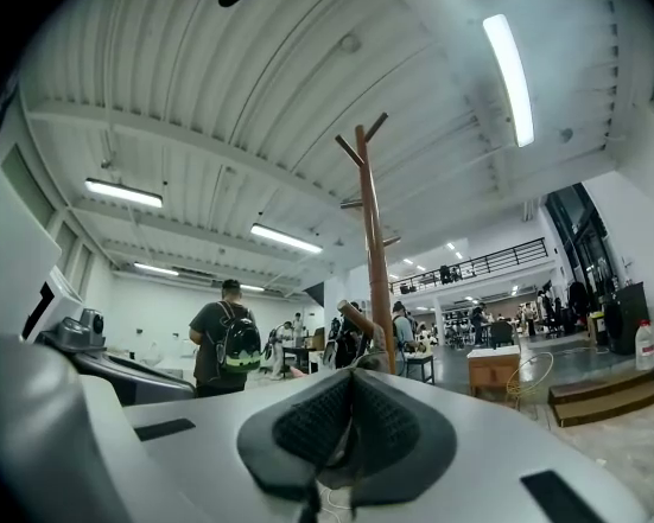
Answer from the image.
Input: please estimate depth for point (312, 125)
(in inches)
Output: 66.0
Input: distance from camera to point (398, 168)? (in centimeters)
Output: 212.8
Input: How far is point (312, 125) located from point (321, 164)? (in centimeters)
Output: 52.6
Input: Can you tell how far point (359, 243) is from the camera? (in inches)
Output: 154.5
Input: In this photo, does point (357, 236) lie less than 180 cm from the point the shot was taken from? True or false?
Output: False
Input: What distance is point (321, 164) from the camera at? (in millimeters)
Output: 2152
